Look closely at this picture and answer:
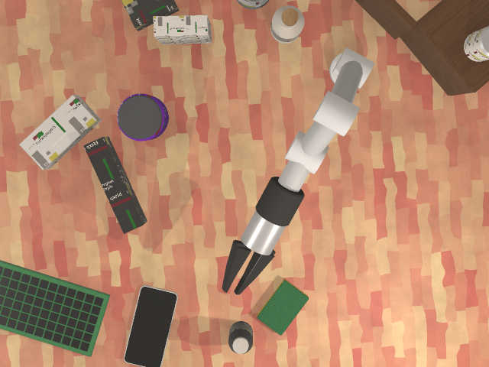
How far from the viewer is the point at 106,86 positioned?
214.0 cm

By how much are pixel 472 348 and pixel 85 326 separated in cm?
77.7

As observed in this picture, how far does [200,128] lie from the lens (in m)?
2.14

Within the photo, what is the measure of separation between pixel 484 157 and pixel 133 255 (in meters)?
0.73

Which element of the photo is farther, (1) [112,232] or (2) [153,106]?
(1) [112,232]

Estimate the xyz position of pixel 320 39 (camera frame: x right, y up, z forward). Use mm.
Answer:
(150, 285, 2134)

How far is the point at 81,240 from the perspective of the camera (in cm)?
215.7

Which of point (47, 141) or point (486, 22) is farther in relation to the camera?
point (47, 141)

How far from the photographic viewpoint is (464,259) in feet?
7.07

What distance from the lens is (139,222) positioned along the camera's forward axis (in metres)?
2.06

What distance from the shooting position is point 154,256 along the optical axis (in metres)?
2.16

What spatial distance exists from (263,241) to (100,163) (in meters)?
0.36

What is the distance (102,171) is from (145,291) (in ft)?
0.88

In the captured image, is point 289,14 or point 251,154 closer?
point 289,14

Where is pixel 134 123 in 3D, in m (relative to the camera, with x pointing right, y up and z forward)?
(-0.206, 0.112, 2.007)

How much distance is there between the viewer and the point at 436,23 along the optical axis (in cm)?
189.4

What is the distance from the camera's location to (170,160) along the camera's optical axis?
2.15 metres

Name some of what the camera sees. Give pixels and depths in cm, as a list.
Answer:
- box [60, 132]: 206.8 cm
- jar [142, 117]: 200.6 cm
